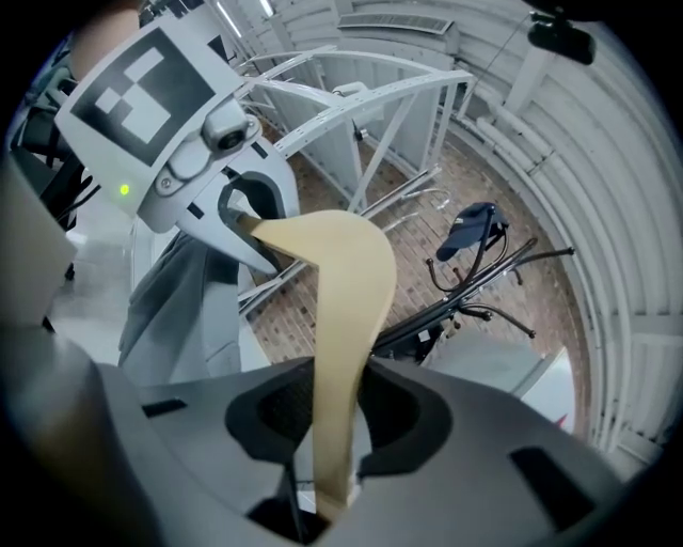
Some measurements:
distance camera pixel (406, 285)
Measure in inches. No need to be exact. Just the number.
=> 34
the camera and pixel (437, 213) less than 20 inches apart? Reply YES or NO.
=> NO.
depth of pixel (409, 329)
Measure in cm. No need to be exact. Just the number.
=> 39
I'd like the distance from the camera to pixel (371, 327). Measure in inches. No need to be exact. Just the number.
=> 3
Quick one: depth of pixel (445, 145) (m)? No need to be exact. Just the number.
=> 0.89
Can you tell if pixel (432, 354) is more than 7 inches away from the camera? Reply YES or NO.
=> YES.
